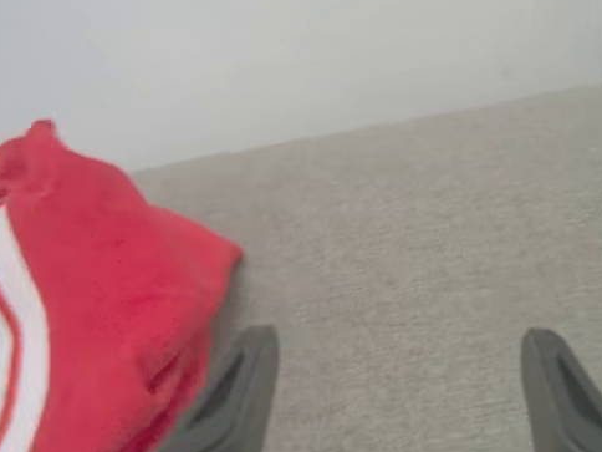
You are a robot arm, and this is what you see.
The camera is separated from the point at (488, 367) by 0.192m.
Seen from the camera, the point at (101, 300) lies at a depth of 0.193m.
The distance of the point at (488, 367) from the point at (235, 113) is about 0.453m.
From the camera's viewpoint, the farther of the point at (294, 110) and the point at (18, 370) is the point at (294, 110).
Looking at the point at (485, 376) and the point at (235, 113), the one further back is the point at (235, 113).
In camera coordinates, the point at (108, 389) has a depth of 0.170m.
